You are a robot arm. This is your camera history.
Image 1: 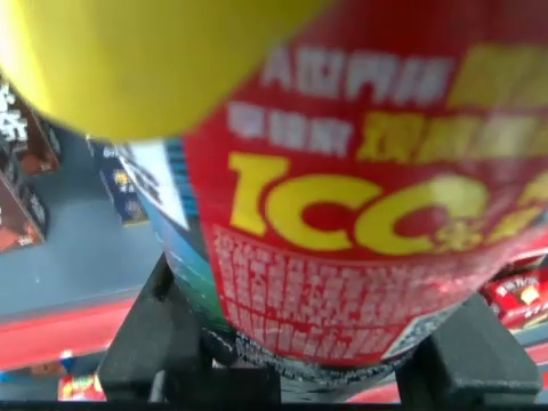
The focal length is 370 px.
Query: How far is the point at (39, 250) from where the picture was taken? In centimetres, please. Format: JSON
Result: {"value_cm": 32.8}
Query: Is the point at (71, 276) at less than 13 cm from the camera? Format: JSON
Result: {"value": false}
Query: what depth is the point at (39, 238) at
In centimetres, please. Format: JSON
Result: {"value_cm": 32.7}
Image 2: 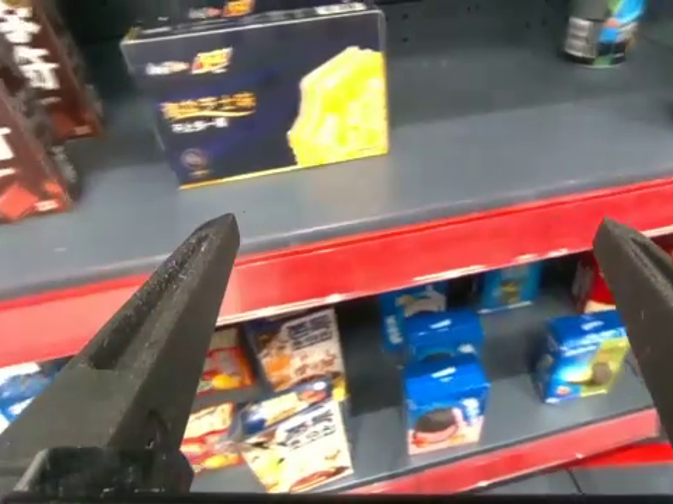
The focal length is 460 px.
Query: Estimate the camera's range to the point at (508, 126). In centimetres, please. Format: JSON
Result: {"value_cm": 36.8}
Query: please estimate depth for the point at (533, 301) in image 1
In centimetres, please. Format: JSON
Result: {"value_cm": 63.7}
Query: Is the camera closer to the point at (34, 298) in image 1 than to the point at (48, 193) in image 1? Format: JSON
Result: {"value": true}
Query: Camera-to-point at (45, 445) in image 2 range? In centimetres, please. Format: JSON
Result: {"value_cm": 6.8}
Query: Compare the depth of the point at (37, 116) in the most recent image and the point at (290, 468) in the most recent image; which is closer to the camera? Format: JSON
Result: {"value": "point at (37, 116) in the most recent image"}
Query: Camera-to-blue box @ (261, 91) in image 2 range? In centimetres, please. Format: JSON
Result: {"value_cm": 29.6}
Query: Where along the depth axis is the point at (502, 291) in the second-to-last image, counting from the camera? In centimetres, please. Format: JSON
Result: {"value_cm": 65.2}
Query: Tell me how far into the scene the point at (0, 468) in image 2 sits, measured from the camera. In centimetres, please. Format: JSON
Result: {"value_cm": 6.5}
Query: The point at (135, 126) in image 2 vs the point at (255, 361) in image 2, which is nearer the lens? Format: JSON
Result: {"value": "point at (135, 126) in image 2"}
